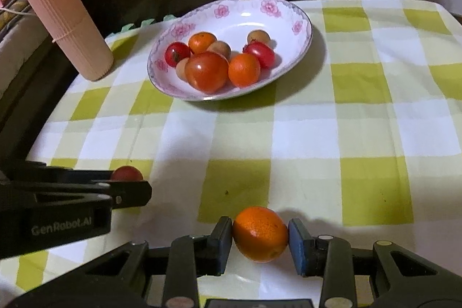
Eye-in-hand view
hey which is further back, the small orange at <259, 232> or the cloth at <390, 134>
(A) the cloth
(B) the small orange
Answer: A
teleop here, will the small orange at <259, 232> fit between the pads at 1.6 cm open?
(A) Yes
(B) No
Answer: B
